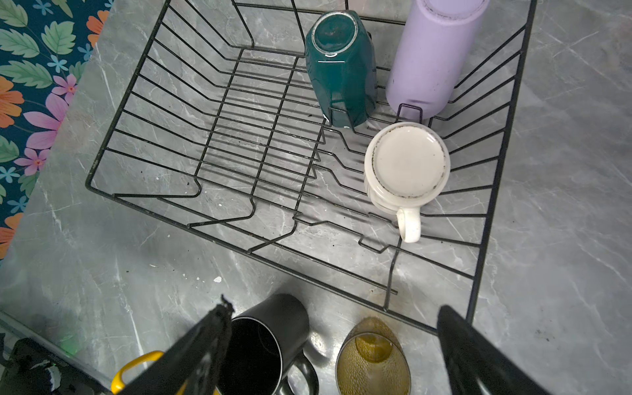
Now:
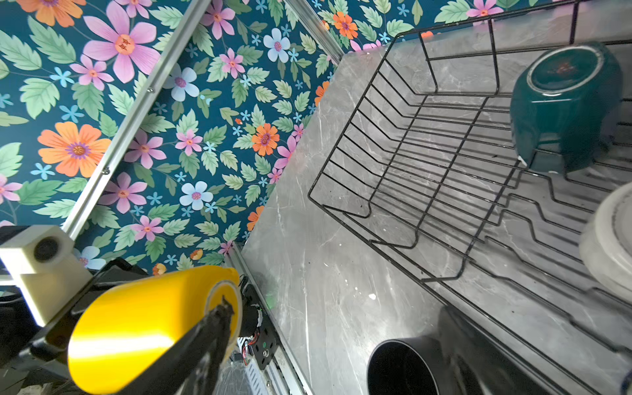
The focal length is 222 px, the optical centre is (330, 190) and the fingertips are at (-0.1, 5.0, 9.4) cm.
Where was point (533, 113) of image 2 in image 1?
[321, 73]
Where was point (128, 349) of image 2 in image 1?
out of view
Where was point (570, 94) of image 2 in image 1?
[341, 56]
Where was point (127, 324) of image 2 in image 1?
out of view
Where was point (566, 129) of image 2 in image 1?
[345, 89]
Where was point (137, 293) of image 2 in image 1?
out of view
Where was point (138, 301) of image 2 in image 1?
out of view
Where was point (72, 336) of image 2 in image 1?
out of view
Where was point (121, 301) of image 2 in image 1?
out of view
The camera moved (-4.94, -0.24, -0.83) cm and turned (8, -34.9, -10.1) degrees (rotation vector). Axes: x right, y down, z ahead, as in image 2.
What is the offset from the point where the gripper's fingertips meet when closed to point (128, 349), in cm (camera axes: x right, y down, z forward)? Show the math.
Same point in image 1: out of view, so can't triangulate
Depth by eye ≈ 15.4 cm
Right of the camera ≈ -14.2 cm
Down from the camera ≈ 10.3 cm
Offset = (right, down, depth) - fingertips = (-14.2, 10.3, 15.4) - (-0.1, 5.0, 9.4) = (-14.1, 5.3, 6.0) cm
If I closed now, would that point be between the fingertips? no
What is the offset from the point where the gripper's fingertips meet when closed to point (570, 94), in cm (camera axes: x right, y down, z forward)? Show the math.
Same point in image 1: (341, 56)
Lens distortion: small
Without the rotation = (341, 56) rotated by (-8, 34.9, 10.1) degrees = (522, 83)
Shift in x = 522 - 570 = -48 px
Pixels from centre = 522 - 330 = 192 px
Depth = (focal length * move right - pixels from centre * move ahead) / shift = (222 * (-4.94) - 192 * (-0.83)) / (-48) = (-1096.68 - (-159.36)) / (-48) = -937.32 / (-48) = 19.5 cm
Right of the camera ≈ 21.2 cm
Down from the camera ≈ -8.0 cm
Offset = (right, down, depth) - fingertips = (21.2, -8.0, 19.5) - (-0.1, 5.0, 9.4) = (21.3, -13.0, 10.1) cm
If I closed now, would that point be between the fingertips? no
